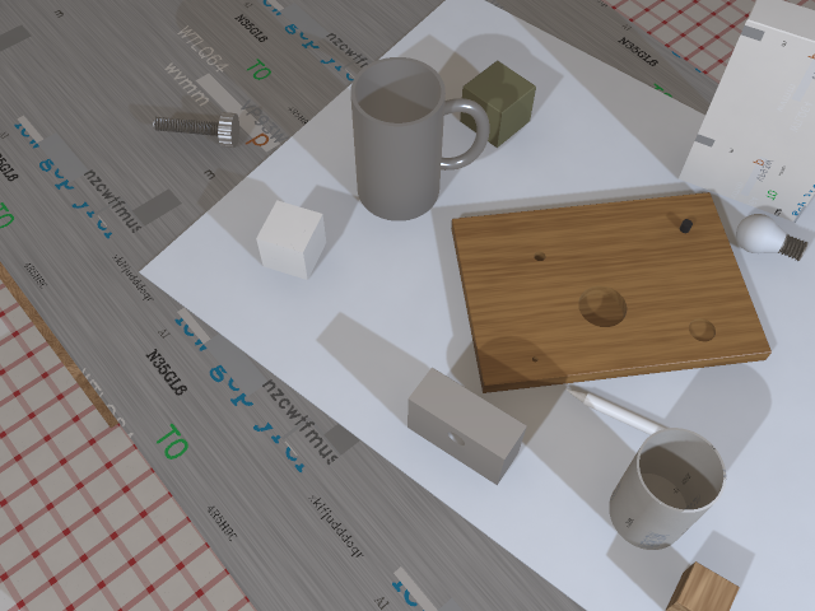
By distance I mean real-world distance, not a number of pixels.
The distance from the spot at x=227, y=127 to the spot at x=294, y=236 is 136 millimetres.
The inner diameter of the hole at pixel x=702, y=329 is 20 millimetres.
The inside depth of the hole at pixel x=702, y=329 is 5 millimetres.
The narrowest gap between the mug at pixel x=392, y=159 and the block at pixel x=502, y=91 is 37 millimetres.
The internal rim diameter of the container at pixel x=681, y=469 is 49 millimetres.
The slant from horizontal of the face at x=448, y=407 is 0 degrees.
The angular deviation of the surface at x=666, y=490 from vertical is 89 degrees.
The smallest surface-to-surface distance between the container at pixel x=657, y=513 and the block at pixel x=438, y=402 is 67 millimetres.
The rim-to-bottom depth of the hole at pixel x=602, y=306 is 12 millimetres.
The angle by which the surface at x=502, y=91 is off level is 0 degrees.
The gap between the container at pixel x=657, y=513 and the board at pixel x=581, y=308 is 74 millimetres.
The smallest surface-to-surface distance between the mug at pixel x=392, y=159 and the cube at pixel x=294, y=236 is 45 millimetres.
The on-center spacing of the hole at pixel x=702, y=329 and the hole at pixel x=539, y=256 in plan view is 131 millimetres.
